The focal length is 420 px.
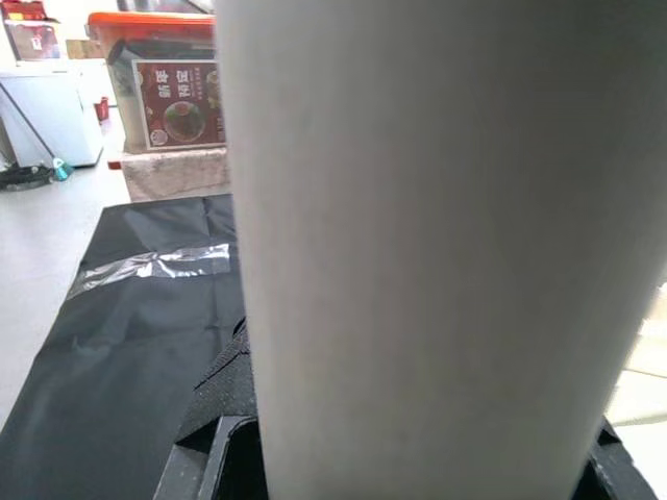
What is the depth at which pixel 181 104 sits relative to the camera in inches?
37.83

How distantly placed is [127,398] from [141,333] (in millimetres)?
76

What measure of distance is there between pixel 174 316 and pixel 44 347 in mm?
107

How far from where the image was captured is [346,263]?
1.83 inches

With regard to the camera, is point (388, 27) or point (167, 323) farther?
point (167, 323)

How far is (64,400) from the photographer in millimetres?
303

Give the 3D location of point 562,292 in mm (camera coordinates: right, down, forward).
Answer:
(24, 5, 44)

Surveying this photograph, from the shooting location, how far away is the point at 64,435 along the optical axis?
10.87 inches

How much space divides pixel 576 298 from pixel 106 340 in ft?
1.287

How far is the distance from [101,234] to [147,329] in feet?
0.845

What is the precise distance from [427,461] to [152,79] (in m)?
1.028

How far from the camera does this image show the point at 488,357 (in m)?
0.047

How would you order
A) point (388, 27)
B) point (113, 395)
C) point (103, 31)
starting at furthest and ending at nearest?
1. point (103, 31)
2. point (113, 395)
3. point (388, 27)

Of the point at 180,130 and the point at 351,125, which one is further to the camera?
the point at 180,130

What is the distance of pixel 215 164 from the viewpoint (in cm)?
100.3

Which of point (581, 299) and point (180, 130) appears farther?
point (180, 130)

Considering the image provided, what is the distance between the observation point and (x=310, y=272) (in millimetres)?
49

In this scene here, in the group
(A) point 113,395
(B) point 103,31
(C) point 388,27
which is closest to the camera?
(C) point 388,27

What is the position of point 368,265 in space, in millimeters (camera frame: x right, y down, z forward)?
(4, 2, 46)

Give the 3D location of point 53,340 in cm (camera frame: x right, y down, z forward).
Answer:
(-24.2, 8.2, 36.5)

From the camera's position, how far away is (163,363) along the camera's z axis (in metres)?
0.334

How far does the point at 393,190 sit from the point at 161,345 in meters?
0.357

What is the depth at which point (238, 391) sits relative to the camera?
67 millimetres
